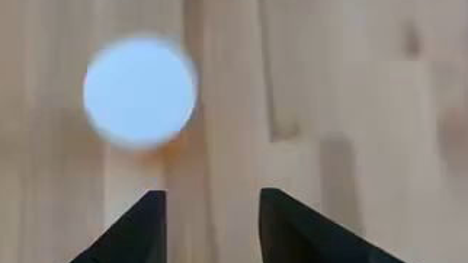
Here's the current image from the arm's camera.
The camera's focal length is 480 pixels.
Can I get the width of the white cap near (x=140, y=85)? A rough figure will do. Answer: 44 millimeters.
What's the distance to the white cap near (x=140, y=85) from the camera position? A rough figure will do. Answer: 188 millimeters.
